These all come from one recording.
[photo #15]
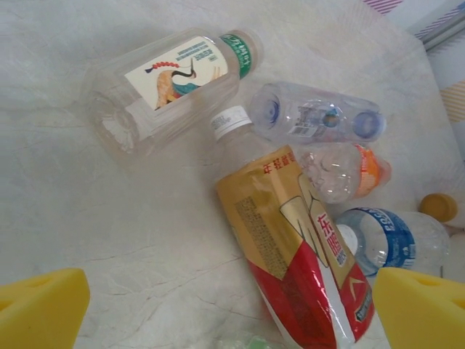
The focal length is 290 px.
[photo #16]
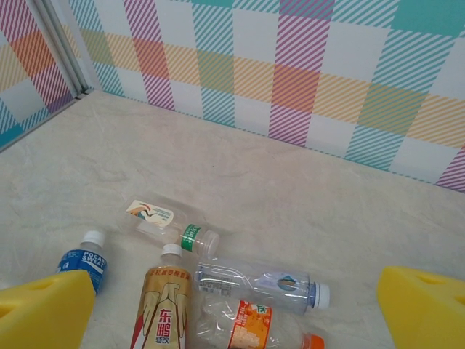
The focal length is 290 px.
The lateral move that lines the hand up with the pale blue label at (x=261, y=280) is 43 mm to the right.
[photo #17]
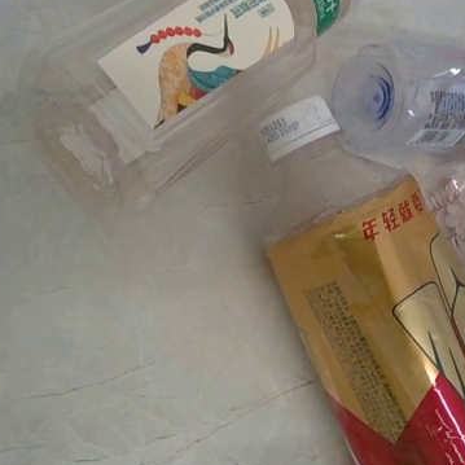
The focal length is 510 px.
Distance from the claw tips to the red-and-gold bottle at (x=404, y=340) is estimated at 97 mm.
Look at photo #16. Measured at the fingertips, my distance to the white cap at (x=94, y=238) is 403 mm.
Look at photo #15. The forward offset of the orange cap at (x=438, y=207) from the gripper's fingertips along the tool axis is 262 mm.
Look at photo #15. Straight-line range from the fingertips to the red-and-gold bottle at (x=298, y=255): 105 mm.
